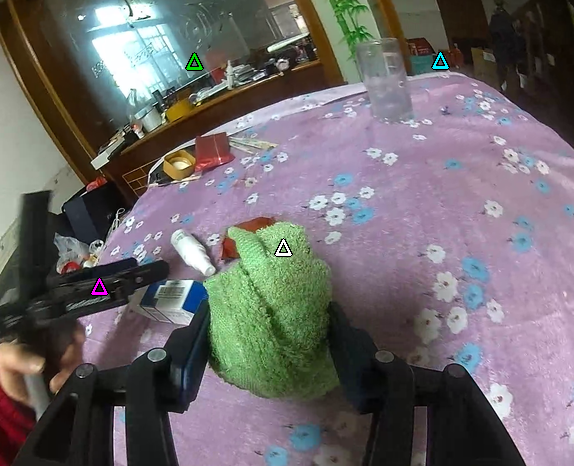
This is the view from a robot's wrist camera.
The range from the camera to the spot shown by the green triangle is 83.0 cm.
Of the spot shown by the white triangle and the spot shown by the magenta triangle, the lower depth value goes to the spot shown by the white triangle.
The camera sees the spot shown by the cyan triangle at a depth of 257.1 cm.
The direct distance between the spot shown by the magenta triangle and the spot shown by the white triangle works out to 14.0 cm.
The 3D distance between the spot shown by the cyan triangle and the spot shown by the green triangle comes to 363.1 cm.
